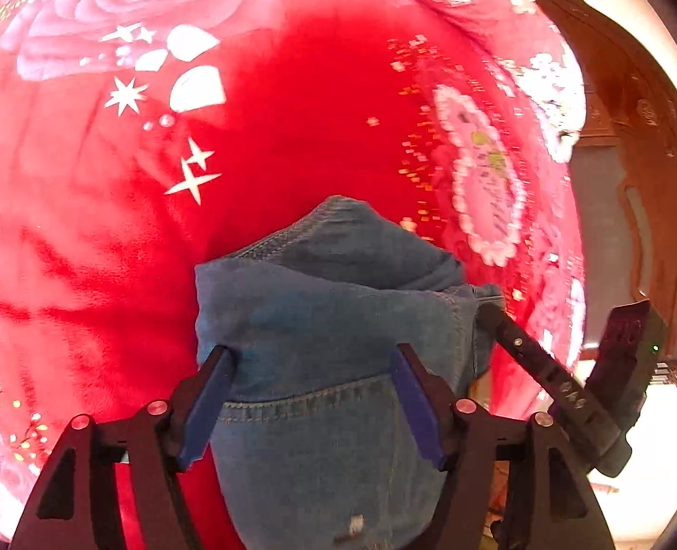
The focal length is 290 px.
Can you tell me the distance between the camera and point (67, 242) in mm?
95

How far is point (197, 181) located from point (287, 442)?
0.462 ft

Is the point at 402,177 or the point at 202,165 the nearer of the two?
the point at 202,165

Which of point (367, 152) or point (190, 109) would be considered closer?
point (190, 109)

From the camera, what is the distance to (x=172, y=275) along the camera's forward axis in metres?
0.126

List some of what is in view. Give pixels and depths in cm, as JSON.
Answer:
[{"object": "red flowered blanket", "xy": [304, 121], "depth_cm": 17.8}]

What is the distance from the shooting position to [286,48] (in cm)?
17.4

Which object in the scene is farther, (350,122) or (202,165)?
(350,122)

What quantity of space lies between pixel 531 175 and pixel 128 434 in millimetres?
620

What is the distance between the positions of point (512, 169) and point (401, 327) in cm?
39.5

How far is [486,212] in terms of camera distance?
0.985 feet

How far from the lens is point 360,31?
0.224m

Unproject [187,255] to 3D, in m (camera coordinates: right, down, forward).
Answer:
(-0.076, -0.010, 0.131)

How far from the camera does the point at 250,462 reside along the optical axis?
11.2 cm

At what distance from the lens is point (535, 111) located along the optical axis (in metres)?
0.592

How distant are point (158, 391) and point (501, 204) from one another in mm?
400

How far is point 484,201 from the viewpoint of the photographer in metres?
0.301

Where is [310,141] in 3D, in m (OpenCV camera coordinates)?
(-0.018, -0.090, 0.179)
